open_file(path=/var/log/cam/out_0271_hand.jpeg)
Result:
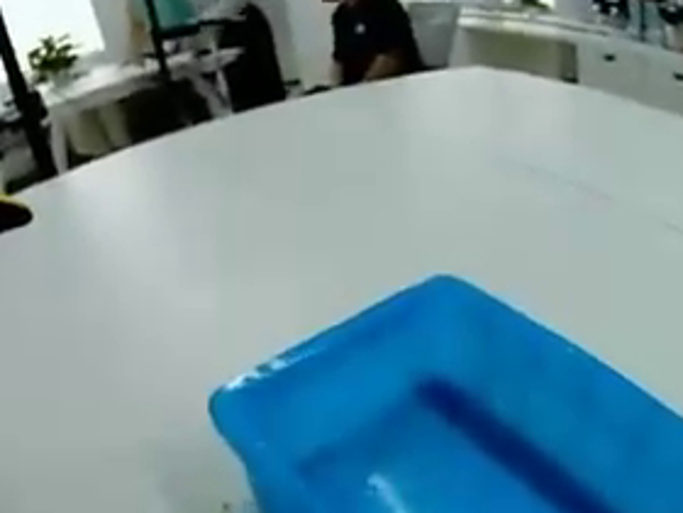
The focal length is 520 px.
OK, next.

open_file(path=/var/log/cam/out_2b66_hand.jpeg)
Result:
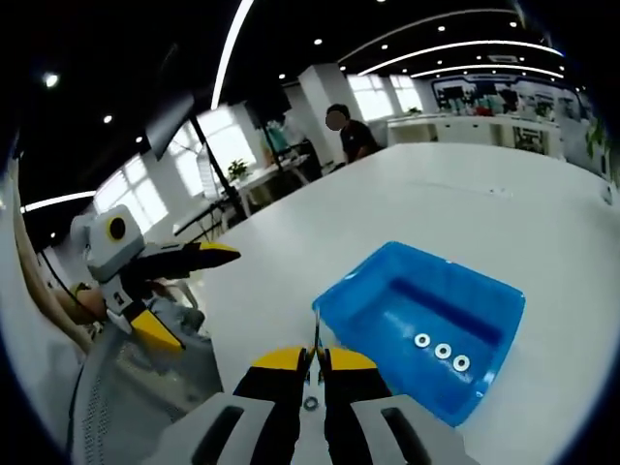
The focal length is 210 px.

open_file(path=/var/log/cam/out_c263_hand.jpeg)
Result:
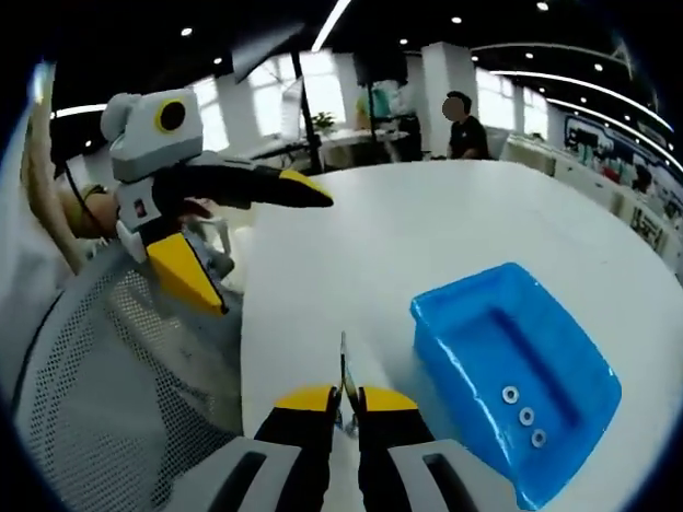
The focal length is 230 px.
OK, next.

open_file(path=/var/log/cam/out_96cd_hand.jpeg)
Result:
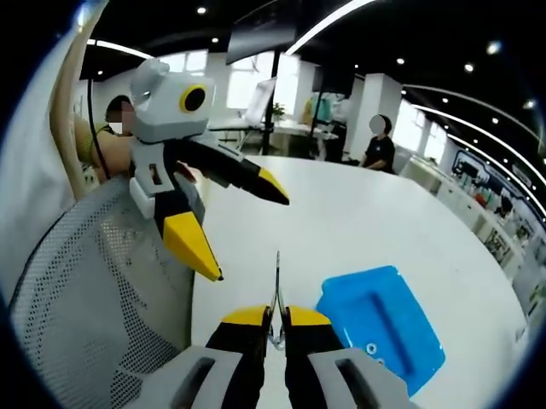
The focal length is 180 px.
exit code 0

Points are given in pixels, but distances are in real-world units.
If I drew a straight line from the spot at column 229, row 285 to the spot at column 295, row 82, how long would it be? 4.392 m
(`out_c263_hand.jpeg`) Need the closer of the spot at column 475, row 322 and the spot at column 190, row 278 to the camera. The spot at column 190, row 278
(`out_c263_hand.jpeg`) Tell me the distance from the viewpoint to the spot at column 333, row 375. 0.168 m
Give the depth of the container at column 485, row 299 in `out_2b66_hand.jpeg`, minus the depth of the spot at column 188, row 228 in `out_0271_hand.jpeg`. -0.296 m
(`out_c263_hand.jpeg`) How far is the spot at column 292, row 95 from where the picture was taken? 0.700 m
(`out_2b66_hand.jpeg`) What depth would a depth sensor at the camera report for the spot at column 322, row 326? 0.229 m
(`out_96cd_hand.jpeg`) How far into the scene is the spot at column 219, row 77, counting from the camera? 2.900 m
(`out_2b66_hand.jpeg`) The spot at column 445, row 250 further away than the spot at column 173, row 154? No
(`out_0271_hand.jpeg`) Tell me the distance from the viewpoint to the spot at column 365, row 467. 0.196 m
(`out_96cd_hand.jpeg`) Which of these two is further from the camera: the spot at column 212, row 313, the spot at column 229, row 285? The spot at column 229, row 285
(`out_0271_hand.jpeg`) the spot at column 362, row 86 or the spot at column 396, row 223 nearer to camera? The spot at column 396, row 223
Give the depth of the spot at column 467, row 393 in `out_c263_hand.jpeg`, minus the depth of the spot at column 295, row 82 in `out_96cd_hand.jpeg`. -3.111 m
